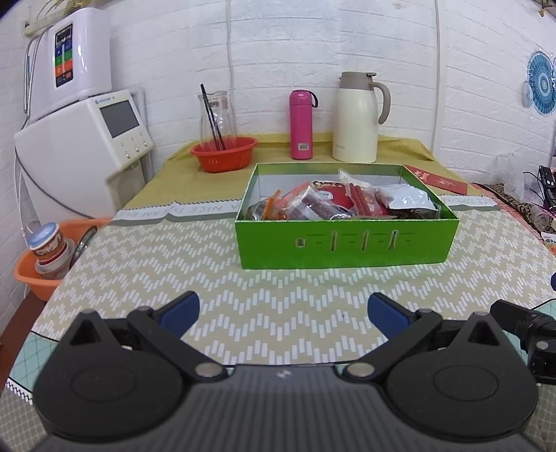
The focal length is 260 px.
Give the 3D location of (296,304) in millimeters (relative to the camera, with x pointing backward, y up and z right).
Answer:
(-270, -79, 10)

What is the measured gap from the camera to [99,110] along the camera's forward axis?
0.477 metres

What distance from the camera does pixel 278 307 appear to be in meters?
0.268

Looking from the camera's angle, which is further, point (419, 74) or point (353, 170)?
point (419, 74)

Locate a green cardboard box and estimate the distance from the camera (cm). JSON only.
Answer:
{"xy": [347, 249], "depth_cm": 30.0}

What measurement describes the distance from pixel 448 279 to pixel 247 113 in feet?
2.255

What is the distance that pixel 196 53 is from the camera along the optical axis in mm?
604

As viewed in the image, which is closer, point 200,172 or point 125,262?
point 125,262

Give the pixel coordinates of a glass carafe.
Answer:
[219,123]

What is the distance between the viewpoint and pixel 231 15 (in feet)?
1.797

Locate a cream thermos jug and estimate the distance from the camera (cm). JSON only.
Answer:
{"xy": [358, 118], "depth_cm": 62.7}

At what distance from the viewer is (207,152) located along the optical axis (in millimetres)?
595

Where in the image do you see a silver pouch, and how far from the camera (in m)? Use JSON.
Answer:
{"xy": [408, 200], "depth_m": 0.320}

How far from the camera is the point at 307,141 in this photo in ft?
2.292

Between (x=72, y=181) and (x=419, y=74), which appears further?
(x=419, y=74)

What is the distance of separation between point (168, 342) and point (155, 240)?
35.7 cm

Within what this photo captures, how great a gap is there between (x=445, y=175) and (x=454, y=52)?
1.545ft

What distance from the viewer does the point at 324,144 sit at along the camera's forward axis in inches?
30.25

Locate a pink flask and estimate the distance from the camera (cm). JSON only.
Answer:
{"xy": [301, 125], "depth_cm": 67.5}

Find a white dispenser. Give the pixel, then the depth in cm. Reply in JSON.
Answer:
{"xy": [83, 146], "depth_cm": 49.4}

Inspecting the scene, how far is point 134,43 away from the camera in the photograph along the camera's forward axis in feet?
1.809

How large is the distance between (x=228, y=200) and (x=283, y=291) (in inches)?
10.52

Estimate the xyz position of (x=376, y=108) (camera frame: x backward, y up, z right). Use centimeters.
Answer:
(-62.2, 33.5, 24.4)
